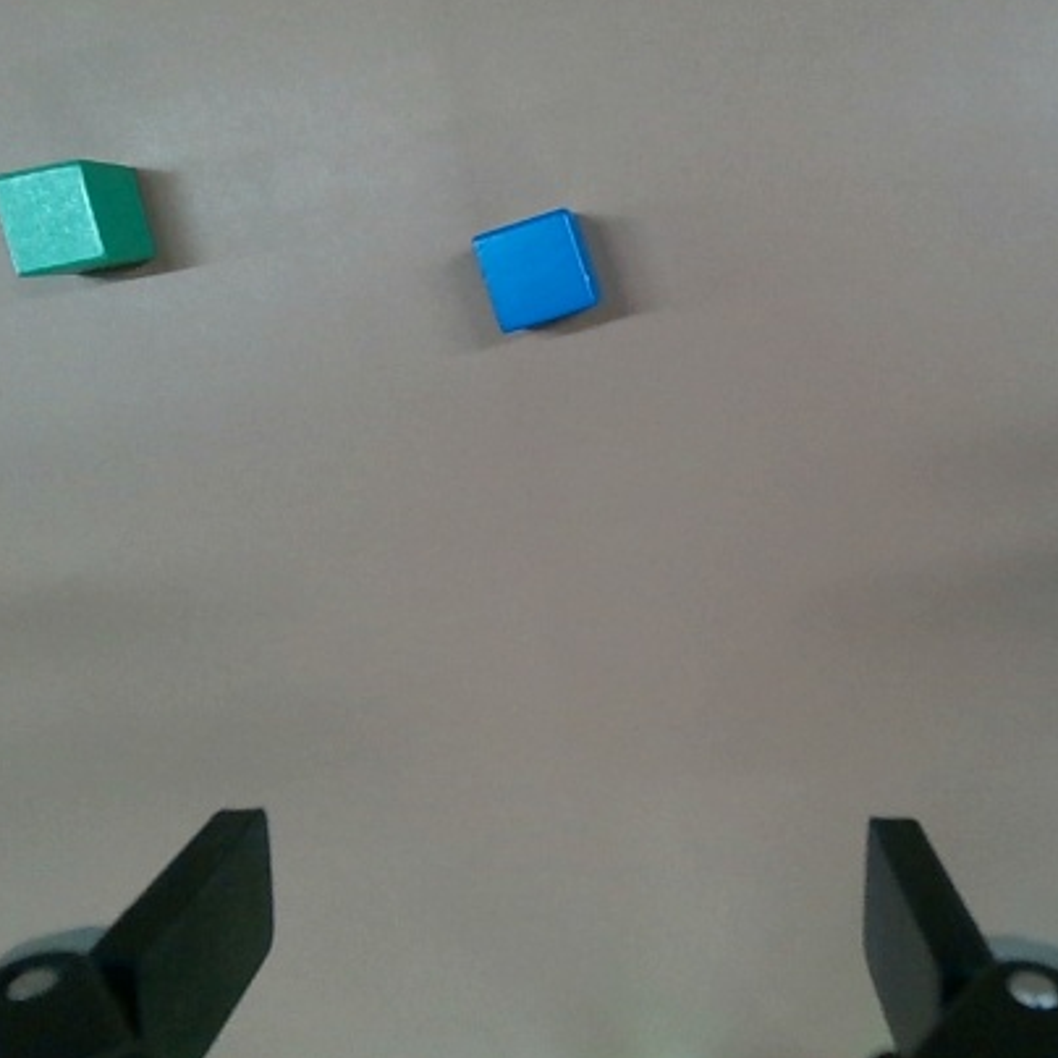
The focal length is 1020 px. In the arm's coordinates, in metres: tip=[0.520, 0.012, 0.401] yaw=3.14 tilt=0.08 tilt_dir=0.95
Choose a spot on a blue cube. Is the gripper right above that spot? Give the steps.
Blue cube: pixel (538, 268)
Spot straight below the gripper: (653, 445)
Error right in the picture ≈ -0.053 m
Error up in the picture ≈ 0.097 m
Picture right, in the arm's axes = (cos(yaw), sin(yaw)) = (cos(3.14), sin(3.14)) = (-1.000, 0.002)
Picture up, in the arm's axes = (-sin(yaw), cos(yaw)) = (-0.002, -1.000)
Move = error right * picture right + error up * picture up = -0.053 * (-1.000, 0.002) + 0.097 * (-0.002, -1.000) = (0.053, -0.097) m
Goal = tip + move = (0.520, 0.012) + (0.053, -0.097) = (0.573, -0.085) m
Distance to move = sqrt(0.053^2 + (-0.097)^2) = 0.111 m
Lined up (within 0.02 m)? 0.111 >= 0.02, so no
